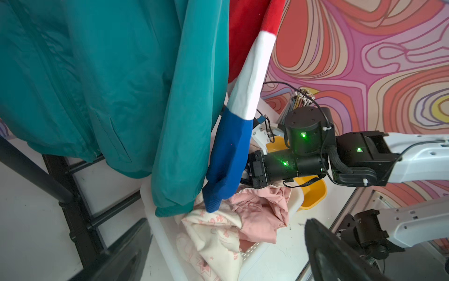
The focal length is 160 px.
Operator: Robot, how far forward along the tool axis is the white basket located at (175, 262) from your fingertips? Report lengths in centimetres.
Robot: 9.1
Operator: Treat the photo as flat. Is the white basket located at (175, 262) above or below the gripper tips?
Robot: below
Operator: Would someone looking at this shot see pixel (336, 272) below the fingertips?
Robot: yes
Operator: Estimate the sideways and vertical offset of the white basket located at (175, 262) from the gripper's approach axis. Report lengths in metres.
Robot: left 0.087, down 0.218
